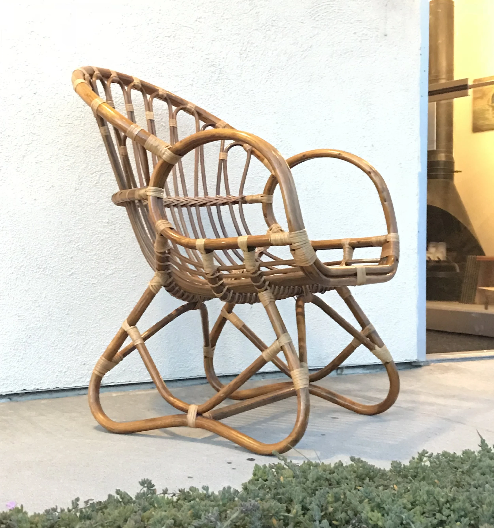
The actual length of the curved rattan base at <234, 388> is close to 60.0 centimetres.
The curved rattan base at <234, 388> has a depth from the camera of 147.8 centimetres.
